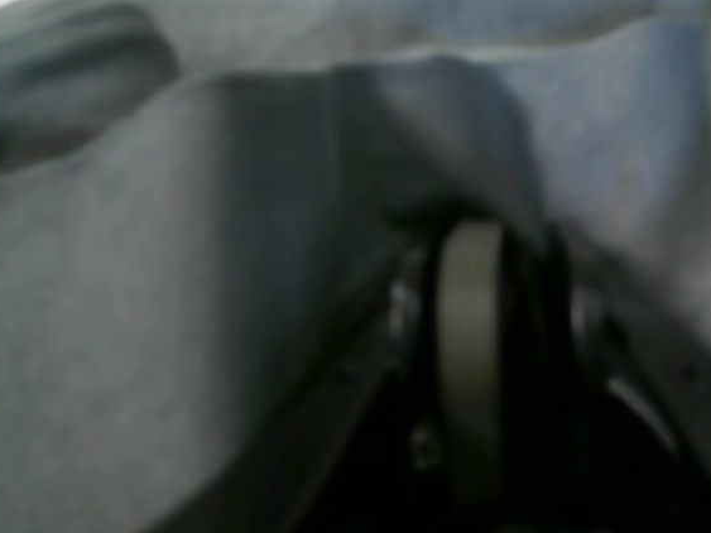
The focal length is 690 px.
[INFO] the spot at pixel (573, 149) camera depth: 10.0 centimeters
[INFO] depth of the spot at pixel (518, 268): 9.6 centimeters
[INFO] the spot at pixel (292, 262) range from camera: 10.4 centimeters
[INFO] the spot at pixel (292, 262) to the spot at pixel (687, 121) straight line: 6.1 centimeters
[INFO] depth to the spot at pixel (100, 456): 10.3 centimeters
